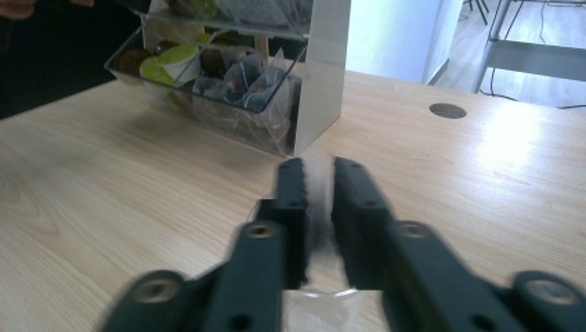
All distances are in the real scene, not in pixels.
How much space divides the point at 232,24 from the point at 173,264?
25.1 centimetres

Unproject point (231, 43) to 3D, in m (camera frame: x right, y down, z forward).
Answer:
(-0.076, -0.153, 0.376)

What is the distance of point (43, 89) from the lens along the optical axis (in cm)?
88.9

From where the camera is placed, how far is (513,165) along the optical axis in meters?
0.33

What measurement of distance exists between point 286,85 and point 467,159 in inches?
8.72

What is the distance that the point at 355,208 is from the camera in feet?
0.25

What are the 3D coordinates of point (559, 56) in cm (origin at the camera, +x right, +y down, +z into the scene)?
(125.6, -51.6, 140.7)

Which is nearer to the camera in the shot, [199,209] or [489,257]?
[489,257]

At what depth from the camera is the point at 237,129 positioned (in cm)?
34.4

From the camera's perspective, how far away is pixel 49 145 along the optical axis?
0.38 m

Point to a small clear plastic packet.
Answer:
(325, 305)

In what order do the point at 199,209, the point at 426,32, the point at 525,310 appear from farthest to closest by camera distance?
the point at 426,32, the point at 199,209, the point at 525,310

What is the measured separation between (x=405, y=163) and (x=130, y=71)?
36.1cm

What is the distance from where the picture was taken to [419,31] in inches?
62.80

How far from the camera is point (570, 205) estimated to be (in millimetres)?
279

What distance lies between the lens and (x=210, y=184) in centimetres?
31.2

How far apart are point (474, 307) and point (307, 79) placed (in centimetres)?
28.9

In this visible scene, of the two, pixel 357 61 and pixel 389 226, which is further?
pixel 357 61
